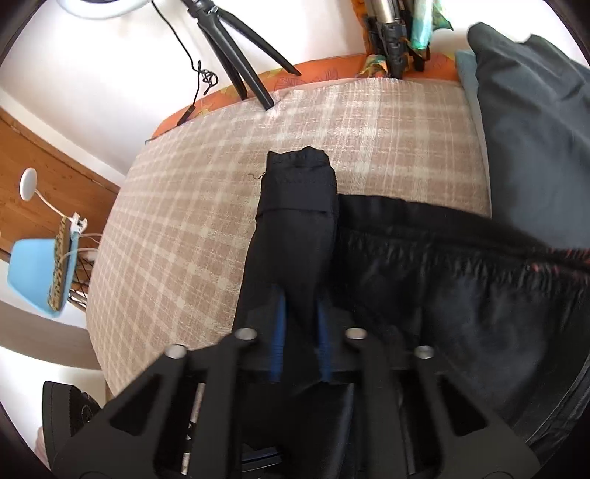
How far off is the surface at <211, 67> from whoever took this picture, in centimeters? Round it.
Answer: Roughly 32 centimeters.
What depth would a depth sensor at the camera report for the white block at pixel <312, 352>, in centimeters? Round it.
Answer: Not in frame.
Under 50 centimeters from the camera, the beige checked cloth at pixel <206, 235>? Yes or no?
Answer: Yes.
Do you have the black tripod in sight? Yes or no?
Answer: Yes.
